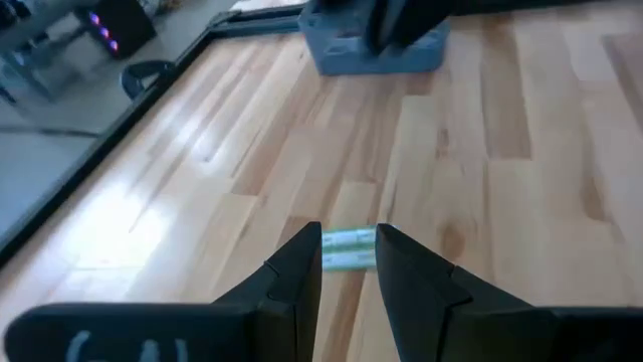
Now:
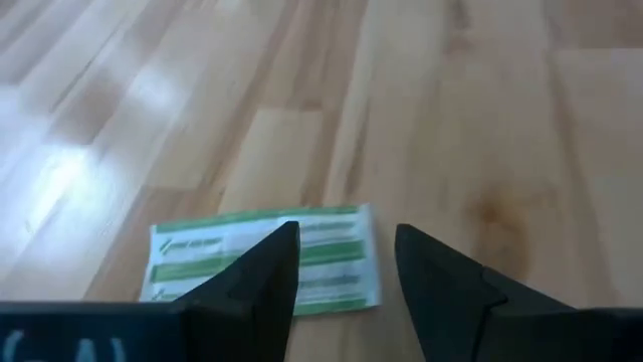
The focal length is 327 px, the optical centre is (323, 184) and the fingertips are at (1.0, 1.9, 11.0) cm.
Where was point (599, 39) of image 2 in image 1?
[509, 155]
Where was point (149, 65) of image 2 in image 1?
[282, 155]
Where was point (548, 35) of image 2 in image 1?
[486, 151]
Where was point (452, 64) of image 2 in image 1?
[439, 164]
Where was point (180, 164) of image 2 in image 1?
[306, 205]
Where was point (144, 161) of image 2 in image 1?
[287, 204]
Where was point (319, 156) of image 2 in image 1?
[374, 205]
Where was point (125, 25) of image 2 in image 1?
[262, 131]
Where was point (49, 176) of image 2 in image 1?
[238, 211]
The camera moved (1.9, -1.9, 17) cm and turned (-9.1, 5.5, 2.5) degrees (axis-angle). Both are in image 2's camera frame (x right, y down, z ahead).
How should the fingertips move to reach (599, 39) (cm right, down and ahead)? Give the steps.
Same point in image 1: (509, 155)
Lens distortion: small
Without the rotation = (509, 155) rotated by (9.1, -5.5, -2.5) degrees = (471, 97)
Shift in x = 471 − 599 = -128 px
Pixels from centre = 471 − 323 = 148 px
Depth = (focal length × move right − pixels from centre × move ahead) / shift = (327 × 1.9 − 148 × 17) / (-128) = (621.3 − 2516) / (-128) = -1894.7 / (-128) = 14.8 cm
Right of the camera ≈ 12.7 cm
Down from the camera ≈ -6.6 cm
Offset = (right, down, depth) − fingertips = (12.7, -6.6, 14.8) − (1.0, 1.9, 11.0) = (11.7, -8.5, 3.8) cm
If I closed now, would that point be between the fingertips? no
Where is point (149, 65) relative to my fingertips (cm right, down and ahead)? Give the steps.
Same point in image 1: (282, 155)
Lens distortion: small
Without the rotation = (282, 155) rotated by (9.1, -5.5, -2.5) degrees = (246, 103)
Shift in x = 246 − 149 = 97 px
Pixels from centre = 246 − 323 = -77 px
Depth = (focal length × move right − pixels from centre × move ahead) / shift = (327 × 1.9 − (-77) × 17) / 97 = (621.3 − (-1309)) / 97 = 1930.3 / 97 = 19.9 cm
Right of the camera ≈ -10.8 cm
Down from the camera ≈ -7.3 cm
Offset = (right, down, depth) − fingertips = (-10.8, -7.3, 19.9) − (1.0, 1.9, 11.0) = (-11.8, -9.2, 8.9) cm
If I closed now, would that point be between the fingertips? no
